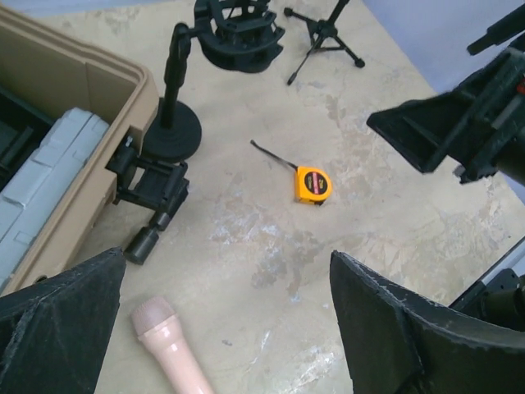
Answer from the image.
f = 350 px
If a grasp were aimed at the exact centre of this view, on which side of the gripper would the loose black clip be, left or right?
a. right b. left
b. left
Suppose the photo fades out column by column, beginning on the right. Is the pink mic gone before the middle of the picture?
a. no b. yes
a. no
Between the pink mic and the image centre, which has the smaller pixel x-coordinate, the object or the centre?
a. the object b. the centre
a. the object
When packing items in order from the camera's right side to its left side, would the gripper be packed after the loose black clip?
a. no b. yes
a. no
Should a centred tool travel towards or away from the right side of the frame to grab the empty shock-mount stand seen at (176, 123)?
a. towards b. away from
b. away from
